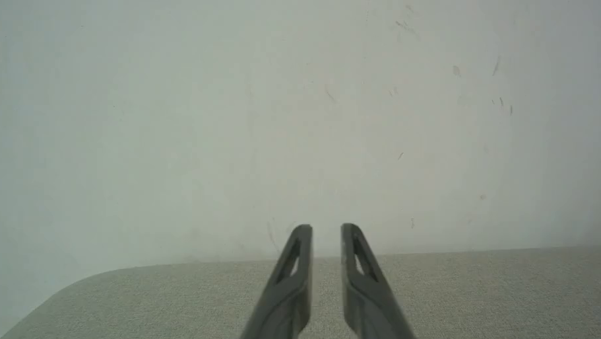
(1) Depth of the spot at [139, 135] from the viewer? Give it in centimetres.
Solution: Looks like 56.1 cm.
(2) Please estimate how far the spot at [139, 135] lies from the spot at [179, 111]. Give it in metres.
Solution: Roughly 0.083 m.
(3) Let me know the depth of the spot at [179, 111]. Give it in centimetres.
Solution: About 54.1 cm from the camera.
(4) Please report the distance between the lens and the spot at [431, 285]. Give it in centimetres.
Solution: About 36.3 cm.
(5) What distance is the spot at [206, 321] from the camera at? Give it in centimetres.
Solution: The spot at [206, 321] sits about 35.5 cm away.
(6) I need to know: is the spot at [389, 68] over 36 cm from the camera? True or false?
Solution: True.
